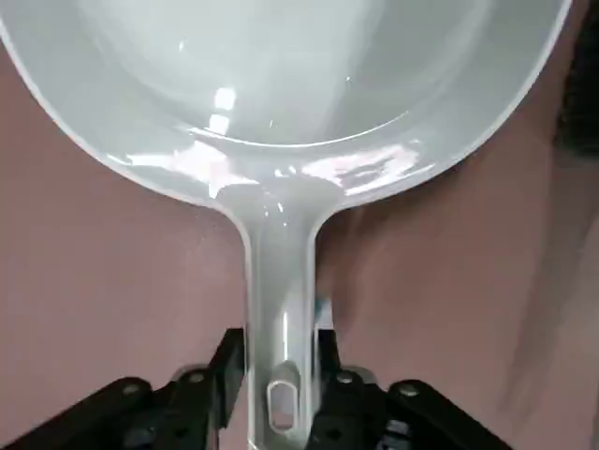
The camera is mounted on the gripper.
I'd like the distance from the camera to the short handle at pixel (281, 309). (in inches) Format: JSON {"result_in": 5.6}
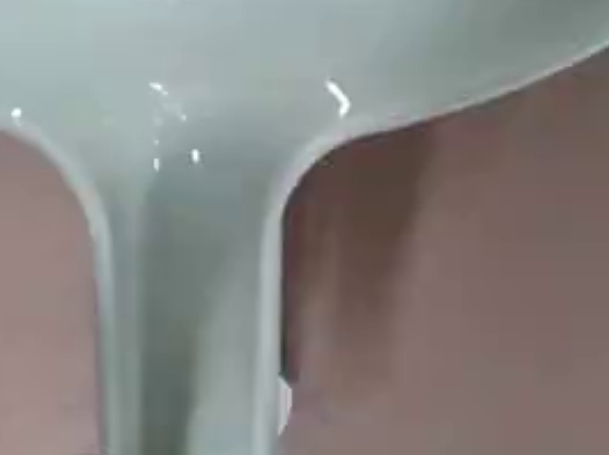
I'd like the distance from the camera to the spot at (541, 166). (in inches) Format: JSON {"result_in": 8.0}
